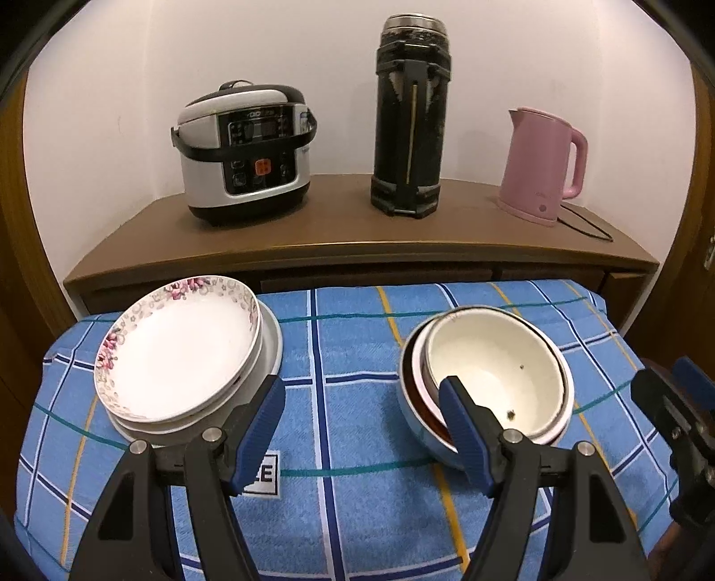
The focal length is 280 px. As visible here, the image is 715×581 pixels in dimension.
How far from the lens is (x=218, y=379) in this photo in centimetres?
20.7

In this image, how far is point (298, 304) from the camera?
29.3 cm

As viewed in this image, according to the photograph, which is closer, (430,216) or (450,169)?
(430,216)

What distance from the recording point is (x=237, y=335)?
227mm

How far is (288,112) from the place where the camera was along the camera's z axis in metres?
0.29

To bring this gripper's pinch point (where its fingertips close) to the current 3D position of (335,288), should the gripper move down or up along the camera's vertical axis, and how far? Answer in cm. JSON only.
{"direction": "up", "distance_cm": 5.7}

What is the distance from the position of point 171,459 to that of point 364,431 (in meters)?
0.14

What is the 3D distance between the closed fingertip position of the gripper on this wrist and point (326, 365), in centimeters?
10.4

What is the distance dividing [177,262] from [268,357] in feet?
0.62

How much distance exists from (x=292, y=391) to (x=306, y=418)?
0.091 feet

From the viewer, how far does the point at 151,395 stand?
0.18 meters

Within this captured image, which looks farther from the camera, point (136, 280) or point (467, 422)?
point (136, 280)

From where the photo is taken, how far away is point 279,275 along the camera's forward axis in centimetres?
32.8

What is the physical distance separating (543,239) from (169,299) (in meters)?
0.55

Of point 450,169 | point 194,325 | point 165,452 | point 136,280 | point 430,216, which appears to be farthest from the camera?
point 450,169

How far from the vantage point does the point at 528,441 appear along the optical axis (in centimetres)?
6.6

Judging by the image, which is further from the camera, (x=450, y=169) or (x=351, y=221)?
(x=450, y=169)

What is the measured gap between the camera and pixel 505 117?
0.55m

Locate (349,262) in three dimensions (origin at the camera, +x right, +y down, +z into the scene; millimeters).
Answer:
(-13, -54, 327)

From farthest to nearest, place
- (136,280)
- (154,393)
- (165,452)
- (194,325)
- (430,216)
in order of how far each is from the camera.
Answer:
(430,216)
(136,280)
(194,325)
(154,393)
(165,452)

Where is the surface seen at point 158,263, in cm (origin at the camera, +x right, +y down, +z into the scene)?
(-26.0, -5.7, 28.2)

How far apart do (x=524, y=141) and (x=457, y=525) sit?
57.7 cm

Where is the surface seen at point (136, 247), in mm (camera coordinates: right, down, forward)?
(-355, -94, 319)

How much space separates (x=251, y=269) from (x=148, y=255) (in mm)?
170

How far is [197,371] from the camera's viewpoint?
0.21 metres

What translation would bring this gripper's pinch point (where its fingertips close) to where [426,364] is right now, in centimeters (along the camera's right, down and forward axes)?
(4.0, -0.1, 2.8)

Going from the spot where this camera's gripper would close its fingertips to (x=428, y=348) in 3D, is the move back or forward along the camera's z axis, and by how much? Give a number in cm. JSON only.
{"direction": "forward", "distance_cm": 3.7}
